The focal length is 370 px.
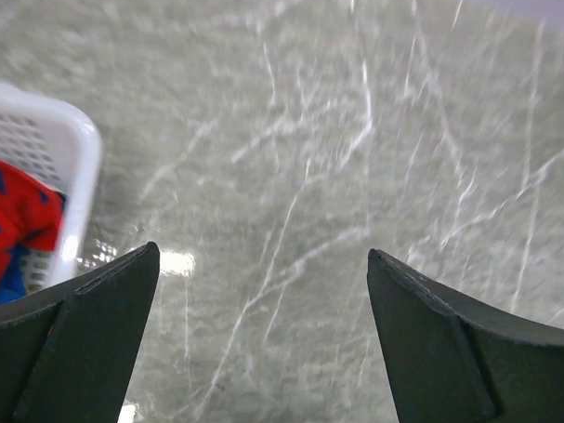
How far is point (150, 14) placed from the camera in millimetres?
408

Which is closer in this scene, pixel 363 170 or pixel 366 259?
pixel 366 259

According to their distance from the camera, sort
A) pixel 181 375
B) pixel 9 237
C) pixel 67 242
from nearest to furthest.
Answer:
1. pixel 67 242
2. pixel 9 237
3. pixel 181 375

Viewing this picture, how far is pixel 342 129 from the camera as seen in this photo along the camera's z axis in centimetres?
43.4

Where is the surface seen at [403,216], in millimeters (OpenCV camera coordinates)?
(141, 5, 424)

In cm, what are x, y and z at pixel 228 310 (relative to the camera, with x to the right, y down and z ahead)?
(-5.1, 9.5, 34.5)

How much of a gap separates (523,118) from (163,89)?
0.491 meters

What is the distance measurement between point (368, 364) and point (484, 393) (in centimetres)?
32.7

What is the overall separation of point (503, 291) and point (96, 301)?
464 millimetres

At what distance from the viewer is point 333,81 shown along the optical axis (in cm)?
44.9

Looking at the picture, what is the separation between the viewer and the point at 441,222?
0.435m

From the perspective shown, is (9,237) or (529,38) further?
(529,38)

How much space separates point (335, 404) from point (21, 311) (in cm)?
33.3

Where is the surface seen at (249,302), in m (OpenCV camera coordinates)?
(-0.032, 0.088, 0.352)

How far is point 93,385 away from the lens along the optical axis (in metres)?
0.097

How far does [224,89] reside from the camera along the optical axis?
407mm

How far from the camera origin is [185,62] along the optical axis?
0.403 meters

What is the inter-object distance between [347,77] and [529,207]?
292mm

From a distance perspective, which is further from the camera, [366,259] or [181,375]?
[366,259]

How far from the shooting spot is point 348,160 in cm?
42.5

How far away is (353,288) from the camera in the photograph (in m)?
0.384

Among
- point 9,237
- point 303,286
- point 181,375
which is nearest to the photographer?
point 9,237

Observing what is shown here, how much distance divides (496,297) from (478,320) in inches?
16.31
